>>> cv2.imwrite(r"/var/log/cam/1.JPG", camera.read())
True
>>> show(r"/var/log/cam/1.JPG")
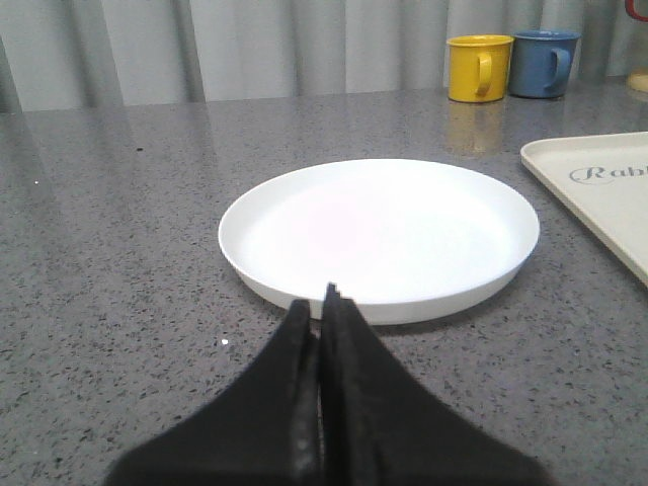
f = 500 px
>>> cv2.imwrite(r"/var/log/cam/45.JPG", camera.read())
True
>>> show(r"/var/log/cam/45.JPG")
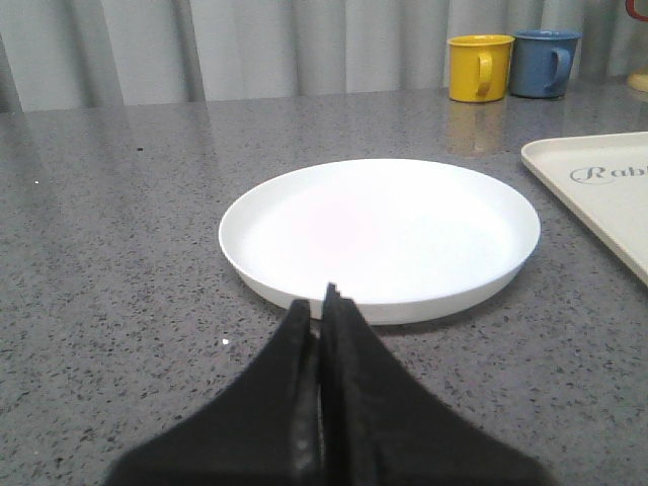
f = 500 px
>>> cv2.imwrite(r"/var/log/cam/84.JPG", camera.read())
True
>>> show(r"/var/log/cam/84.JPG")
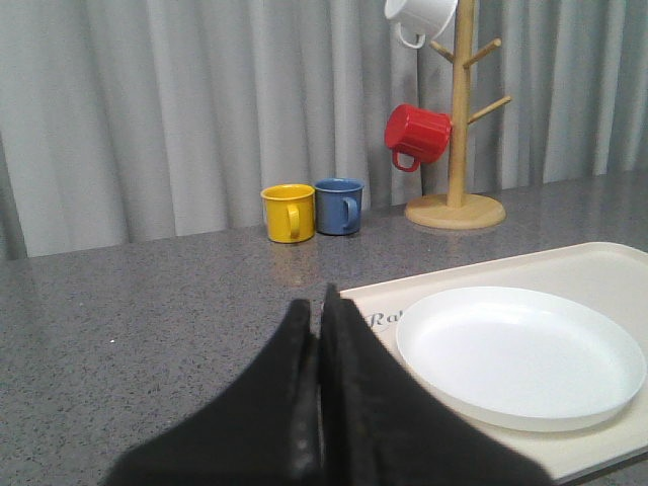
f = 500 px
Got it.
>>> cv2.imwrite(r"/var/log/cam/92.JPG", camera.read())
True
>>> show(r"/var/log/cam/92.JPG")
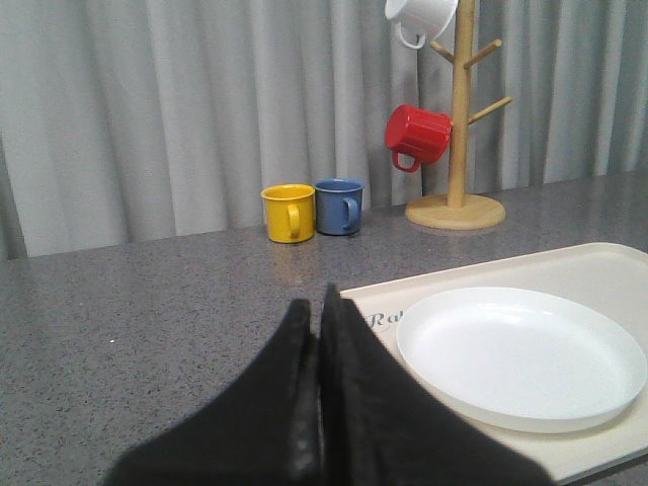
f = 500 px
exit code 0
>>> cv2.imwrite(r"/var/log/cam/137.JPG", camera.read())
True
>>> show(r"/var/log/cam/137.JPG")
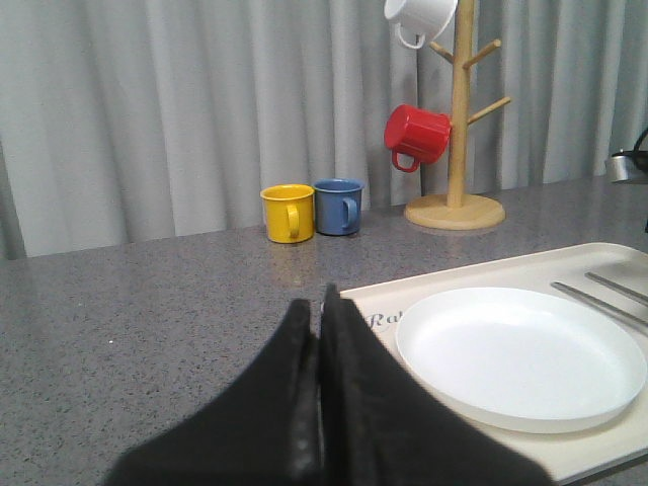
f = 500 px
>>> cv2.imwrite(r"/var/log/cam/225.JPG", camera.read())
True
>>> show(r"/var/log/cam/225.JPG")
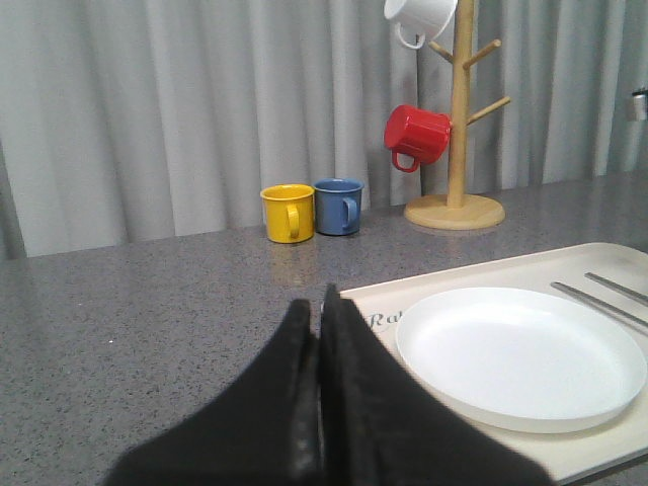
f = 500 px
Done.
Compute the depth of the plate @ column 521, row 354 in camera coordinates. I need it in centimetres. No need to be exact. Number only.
41
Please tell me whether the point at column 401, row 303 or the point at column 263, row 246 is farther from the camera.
point at column 263, row 246
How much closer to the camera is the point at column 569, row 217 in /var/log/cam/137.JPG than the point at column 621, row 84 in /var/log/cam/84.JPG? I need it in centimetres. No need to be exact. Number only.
18
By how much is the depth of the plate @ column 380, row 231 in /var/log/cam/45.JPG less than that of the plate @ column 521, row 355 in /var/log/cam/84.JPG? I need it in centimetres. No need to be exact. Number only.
9
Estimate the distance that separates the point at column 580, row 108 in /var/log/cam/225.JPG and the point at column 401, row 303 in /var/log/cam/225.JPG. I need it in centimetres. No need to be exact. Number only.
62
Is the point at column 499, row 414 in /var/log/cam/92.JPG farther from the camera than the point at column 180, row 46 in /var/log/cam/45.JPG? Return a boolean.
False
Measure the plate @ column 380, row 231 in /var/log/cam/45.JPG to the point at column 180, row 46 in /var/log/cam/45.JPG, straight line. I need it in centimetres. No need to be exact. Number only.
50
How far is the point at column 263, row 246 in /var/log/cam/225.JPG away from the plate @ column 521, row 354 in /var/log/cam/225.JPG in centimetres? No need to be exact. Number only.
39
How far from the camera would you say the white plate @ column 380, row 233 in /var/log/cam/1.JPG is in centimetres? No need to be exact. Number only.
31
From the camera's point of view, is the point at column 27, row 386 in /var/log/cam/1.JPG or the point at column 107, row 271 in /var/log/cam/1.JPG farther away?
point at column 107, row 271 in /var/log/cam/1.JPG
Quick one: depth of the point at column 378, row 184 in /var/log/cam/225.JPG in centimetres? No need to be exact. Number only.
84
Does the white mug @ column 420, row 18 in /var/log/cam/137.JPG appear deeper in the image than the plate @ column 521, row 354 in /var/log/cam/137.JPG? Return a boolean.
True
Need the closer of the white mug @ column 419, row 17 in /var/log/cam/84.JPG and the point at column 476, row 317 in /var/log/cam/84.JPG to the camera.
point at column 476, row 317 in /var/log/cam/84.JPG
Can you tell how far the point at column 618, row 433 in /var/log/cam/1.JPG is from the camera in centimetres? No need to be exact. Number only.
17
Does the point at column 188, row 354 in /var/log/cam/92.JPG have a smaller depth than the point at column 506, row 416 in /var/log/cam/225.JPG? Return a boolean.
False
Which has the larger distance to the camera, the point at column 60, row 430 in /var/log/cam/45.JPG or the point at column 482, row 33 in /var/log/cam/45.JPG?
point at column 482, row 33 in /var/log/cam/45.JPG
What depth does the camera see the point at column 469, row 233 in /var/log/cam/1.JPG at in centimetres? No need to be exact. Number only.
30
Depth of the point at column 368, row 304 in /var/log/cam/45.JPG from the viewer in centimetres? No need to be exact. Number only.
22
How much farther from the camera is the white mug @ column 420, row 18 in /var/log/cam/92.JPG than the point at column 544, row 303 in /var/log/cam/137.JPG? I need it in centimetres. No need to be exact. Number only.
18
